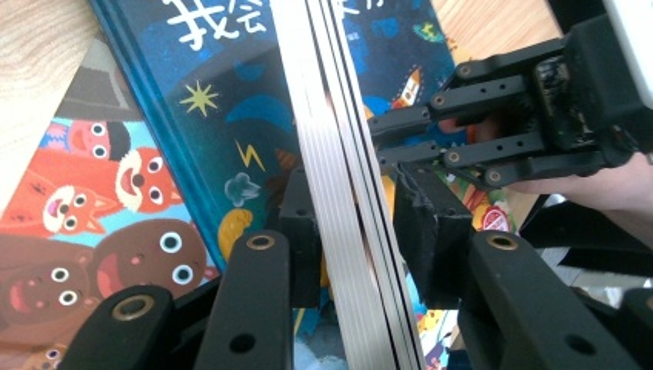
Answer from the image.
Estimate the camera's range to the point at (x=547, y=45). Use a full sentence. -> Measured from the camera, the point at (x=547, y=45) is 17.9 cm away.
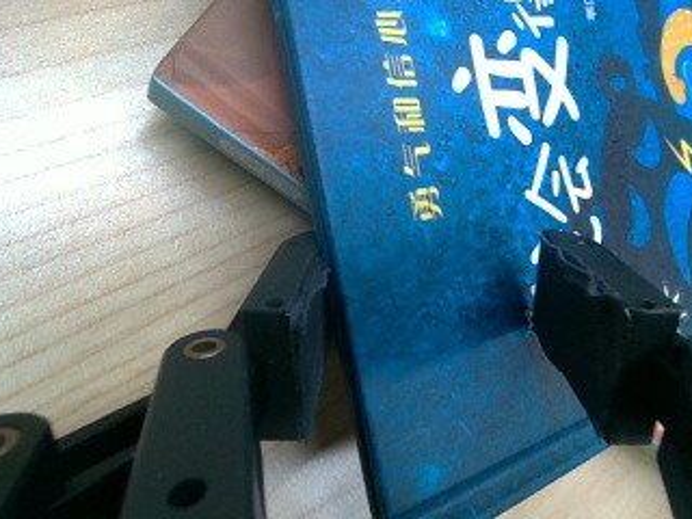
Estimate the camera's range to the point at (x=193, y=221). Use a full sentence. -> Measured from the camera, the point at (x=193, y=221) is 11.0 cm away.
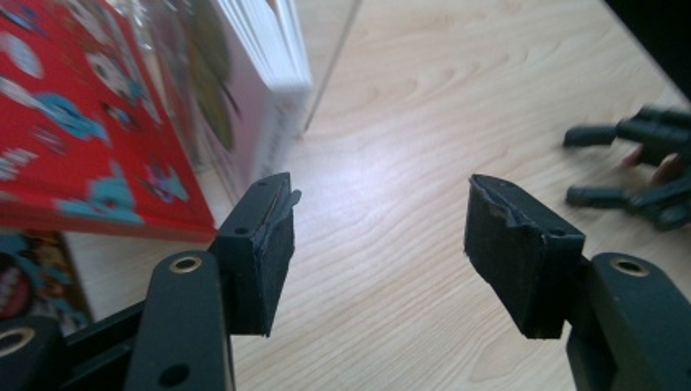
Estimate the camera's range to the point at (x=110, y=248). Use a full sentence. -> Measured from the camera, the point at (x=110, y=248) is 19.8 cm away.
